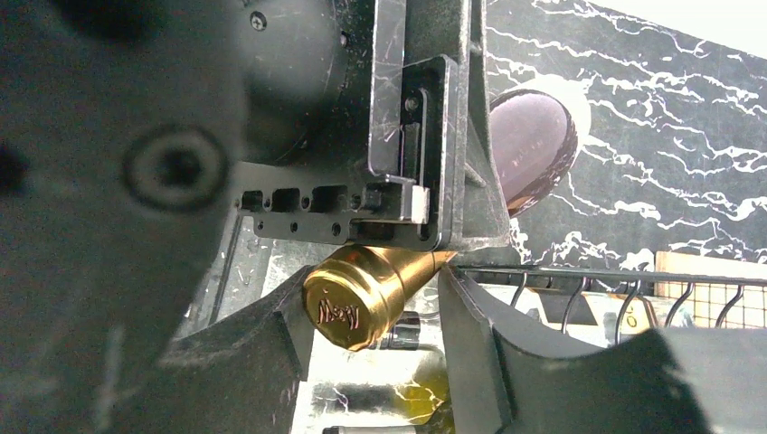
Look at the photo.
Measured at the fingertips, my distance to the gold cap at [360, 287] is 4.4cm.
